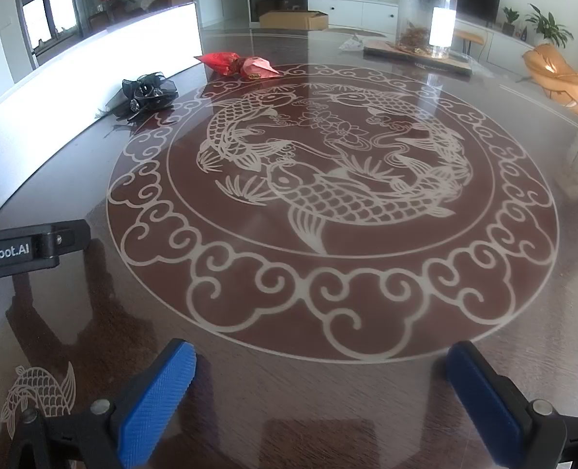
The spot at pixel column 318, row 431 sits 92 mm from the camera.
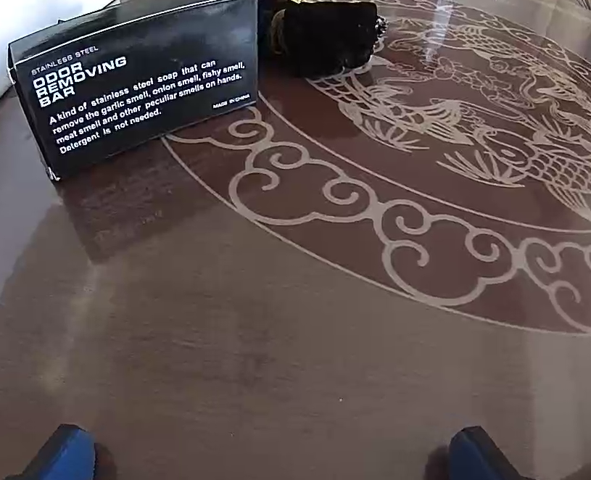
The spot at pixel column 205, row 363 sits 126 mm from the camera.
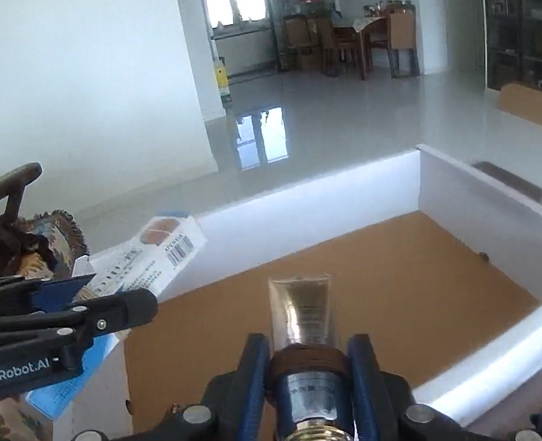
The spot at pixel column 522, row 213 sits 332 mm from the camera.
